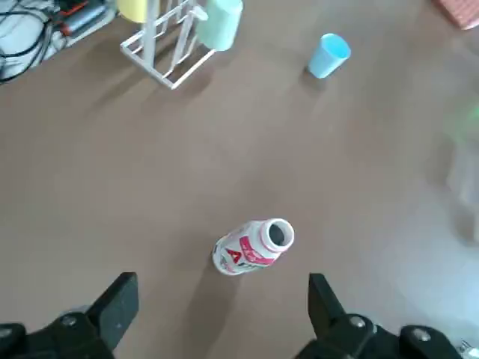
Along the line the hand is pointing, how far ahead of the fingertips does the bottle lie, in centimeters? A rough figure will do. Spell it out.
nineteen centimetres
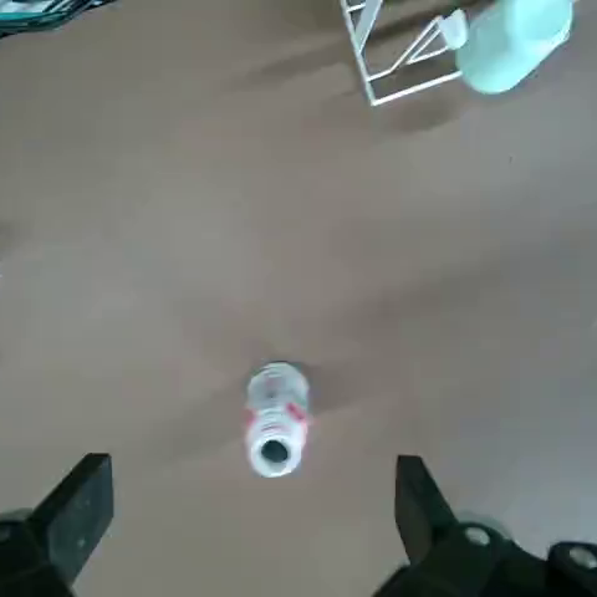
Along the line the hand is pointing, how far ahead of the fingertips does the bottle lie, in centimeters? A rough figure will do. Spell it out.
twenty-seven centimetres
